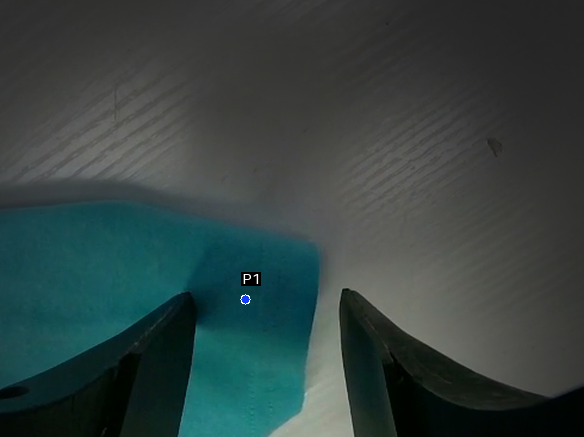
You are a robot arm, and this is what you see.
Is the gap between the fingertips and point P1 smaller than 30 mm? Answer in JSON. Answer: {"estimate": true}
